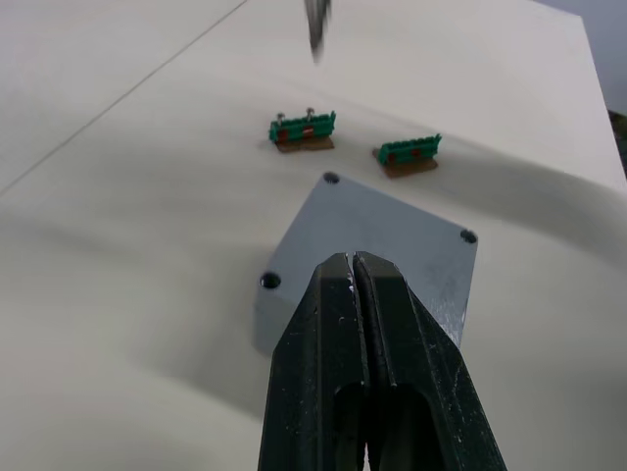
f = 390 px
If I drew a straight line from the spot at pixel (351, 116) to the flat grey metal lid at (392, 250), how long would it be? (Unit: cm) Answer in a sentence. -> The distance separating the spot at pixel (351, 116) and the flat grey metal lid at (392, 250) is roughly 20 cm.
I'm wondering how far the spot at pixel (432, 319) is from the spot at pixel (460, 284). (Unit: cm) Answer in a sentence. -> The estimated distance from the spot at pixel (432, 319) to the spot at pixel (460, 284) is 10 cm.
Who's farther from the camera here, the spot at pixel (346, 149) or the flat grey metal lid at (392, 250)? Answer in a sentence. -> Of the spot at pixel (346, 149) and the flat grey metal lid at (392, 250), the camera is farther from the spot at pixel (346, 149).
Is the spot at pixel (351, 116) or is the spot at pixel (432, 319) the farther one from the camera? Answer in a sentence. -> Of the spot at pixel (351, 116) and the spot at pixel (432, 319), the one with the larger depth is the spot at pixel (351, 116).
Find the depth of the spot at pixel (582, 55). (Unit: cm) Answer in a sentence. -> The spot at pixel (582, 55) lies at roughly 49 cm from the camera.
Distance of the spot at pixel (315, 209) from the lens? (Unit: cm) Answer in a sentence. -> From where the picture was taken, the spot at pixel (315, 209) is about 18 cm away.
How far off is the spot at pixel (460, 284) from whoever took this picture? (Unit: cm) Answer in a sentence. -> By my estimate, the spot at pixel (460, 284) is 16 cm from the camera.
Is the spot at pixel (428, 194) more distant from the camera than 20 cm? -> yes
